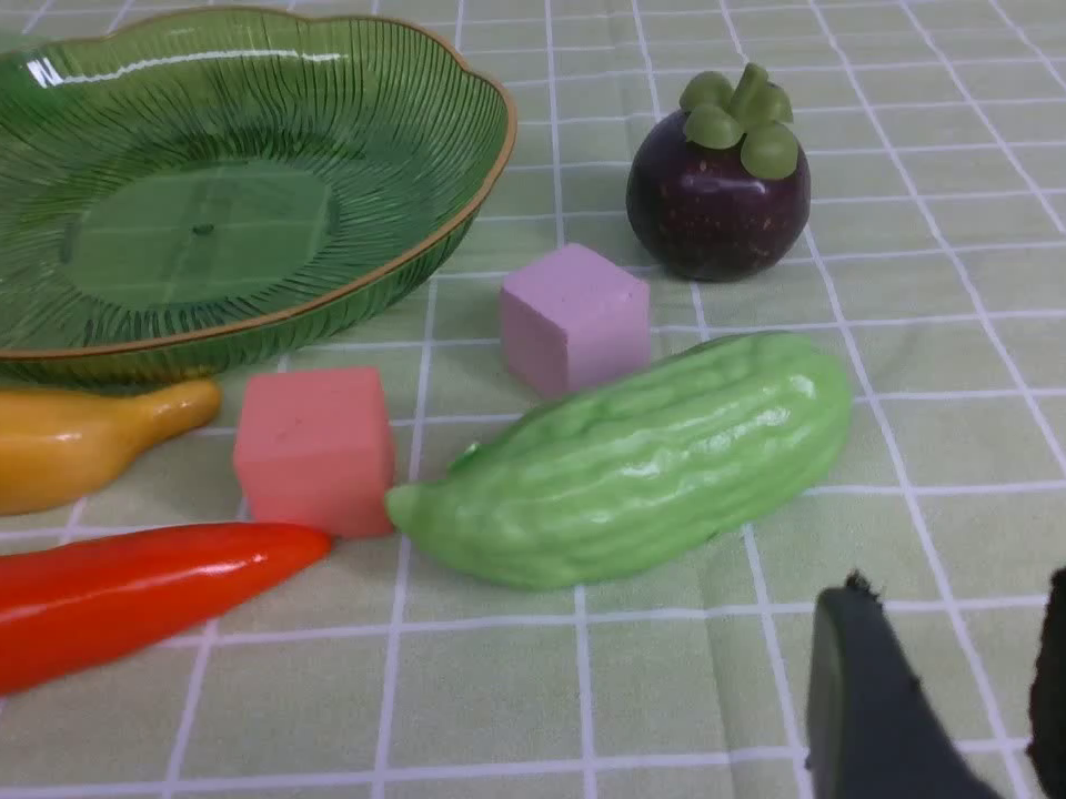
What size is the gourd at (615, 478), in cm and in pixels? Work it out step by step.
Real size: about 12.3 cm
Edges: (426, 553), (850, 387)
Size in pixels = sqrt((850 - 426)^2 + (553 - 387)^2) = 455 px
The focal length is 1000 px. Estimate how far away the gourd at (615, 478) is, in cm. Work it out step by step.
Depth = focal length * real size / size in pixels = 1000 * 12.3 / 455 = 27.0 cm
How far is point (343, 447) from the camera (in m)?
0.267
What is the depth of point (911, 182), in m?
0.419
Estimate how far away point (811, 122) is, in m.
0.461
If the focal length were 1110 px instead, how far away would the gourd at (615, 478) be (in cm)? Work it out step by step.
Depth = focal length * real size / size in pixels = 1110 * 12.3 / 455 = 30.0 cm
